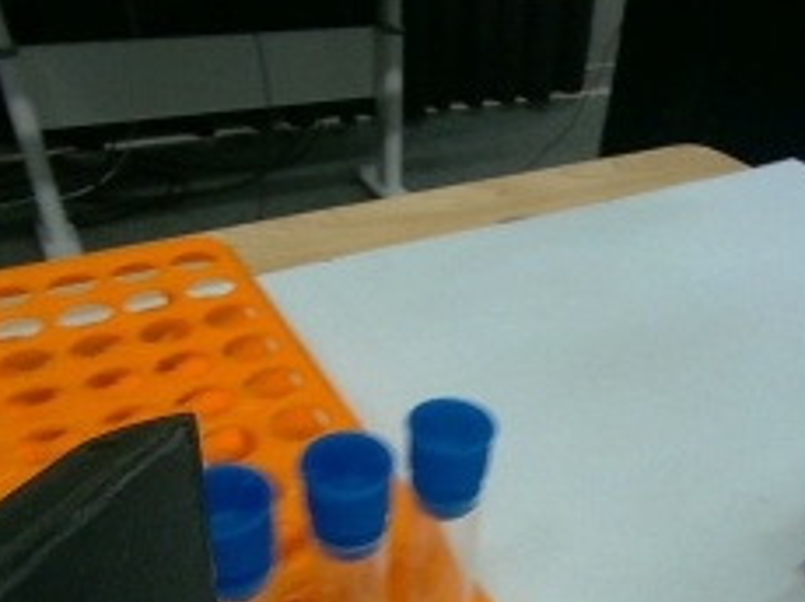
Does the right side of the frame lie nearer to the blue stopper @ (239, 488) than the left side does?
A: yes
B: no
B
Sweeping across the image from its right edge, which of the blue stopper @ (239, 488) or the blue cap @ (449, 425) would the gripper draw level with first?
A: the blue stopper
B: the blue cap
B
